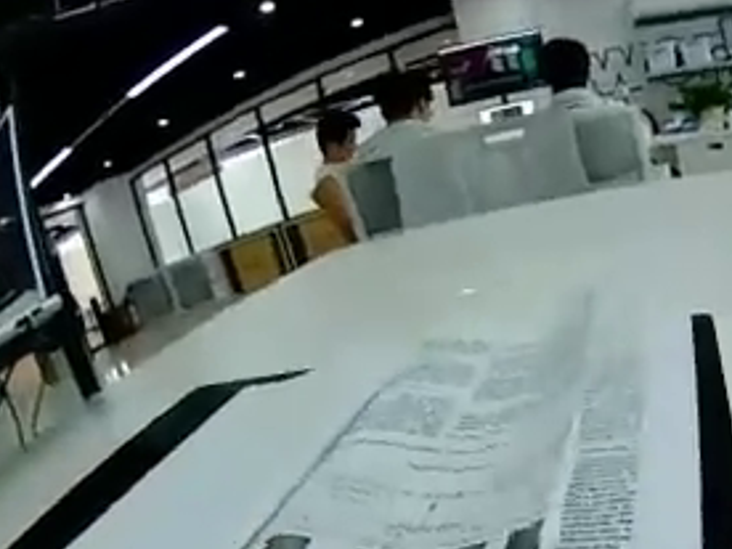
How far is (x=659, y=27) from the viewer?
4183 mm

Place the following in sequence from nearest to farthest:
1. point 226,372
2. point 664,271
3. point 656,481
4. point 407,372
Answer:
1. point 656,481
2. point 407,372
3. point 664,271
4. point 226,372

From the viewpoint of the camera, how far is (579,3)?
452.0 centimetres

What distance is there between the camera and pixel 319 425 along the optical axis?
0.341m

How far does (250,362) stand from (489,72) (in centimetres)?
297.2

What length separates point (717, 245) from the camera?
1.482 feet

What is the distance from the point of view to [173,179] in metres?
6.444

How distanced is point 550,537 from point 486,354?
0.184 meters

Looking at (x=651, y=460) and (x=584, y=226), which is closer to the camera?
(x=651, y=460)

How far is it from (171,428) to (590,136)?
195.3cm

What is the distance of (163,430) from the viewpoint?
482mm

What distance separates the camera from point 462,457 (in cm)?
23.3

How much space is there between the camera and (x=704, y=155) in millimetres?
2295

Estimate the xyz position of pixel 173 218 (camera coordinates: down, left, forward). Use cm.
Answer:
(-71.5, 234.1, 643.6)

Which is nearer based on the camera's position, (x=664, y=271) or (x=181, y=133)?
(x=664, y=271)

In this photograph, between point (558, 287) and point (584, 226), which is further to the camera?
point (584, 226)

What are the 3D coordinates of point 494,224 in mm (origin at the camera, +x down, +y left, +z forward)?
(-93, -229, 988)

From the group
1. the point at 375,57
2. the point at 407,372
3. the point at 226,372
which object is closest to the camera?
the point at 407,372

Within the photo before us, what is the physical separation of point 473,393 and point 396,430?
0.046 m

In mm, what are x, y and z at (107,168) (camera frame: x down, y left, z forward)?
(-1398, 3318, 6421)

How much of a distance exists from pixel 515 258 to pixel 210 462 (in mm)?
430

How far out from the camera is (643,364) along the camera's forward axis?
0.850 feet

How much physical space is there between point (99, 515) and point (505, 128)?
3.951 ft
